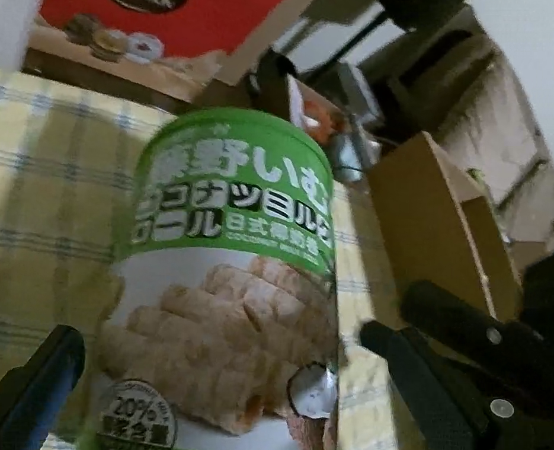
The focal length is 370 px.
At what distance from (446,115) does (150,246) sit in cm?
103.4

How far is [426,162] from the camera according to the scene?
1.179 feet

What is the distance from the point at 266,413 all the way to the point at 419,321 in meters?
0.07

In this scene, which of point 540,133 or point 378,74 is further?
point 540,133

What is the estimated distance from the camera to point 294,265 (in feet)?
0.39

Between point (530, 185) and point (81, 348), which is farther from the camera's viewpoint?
point (530, 185)

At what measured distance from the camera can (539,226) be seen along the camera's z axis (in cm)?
146.2

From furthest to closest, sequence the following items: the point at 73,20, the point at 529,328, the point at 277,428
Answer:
the point at 73,20 → the point at 529,328 → the point at 277,428

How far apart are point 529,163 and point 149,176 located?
1.57 m

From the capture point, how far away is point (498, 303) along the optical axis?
0.46 meters

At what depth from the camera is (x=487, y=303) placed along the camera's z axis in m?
0.28

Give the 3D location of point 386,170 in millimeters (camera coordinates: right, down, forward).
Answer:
(125, -61, 399)

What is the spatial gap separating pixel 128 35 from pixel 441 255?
451 mm

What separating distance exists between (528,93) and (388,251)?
133.6cm

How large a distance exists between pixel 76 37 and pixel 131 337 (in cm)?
45.1

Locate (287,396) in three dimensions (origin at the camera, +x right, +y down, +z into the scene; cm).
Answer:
(0.4, 4.8, 9.5)

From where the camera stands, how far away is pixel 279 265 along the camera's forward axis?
116mm

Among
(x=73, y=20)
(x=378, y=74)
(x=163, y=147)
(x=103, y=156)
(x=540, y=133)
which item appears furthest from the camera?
(x=540, y=133)

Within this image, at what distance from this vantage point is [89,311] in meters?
0.15

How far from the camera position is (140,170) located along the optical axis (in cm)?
15.0

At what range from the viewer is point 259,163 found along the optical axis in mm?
135

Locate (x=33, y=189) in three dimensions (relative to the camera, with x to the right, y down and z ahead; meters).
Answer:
(-0.125, -0.019, 0.159)

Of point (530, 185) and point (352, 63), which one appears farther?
point (530, 185)
